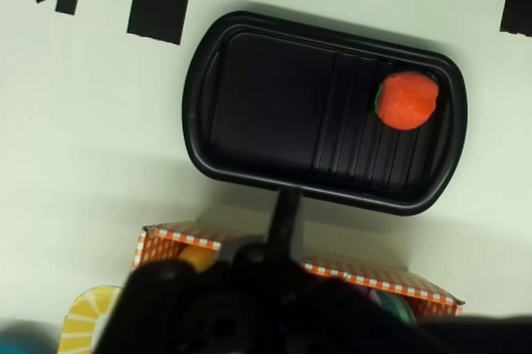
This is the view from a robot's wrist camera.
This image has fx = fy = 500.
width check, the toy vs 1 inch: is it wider Yes.
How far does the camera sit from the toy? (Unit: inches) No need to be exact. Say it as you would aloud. Seventeen inches.
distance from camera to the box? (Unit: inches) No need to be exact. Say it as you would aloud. Sixteen inches.
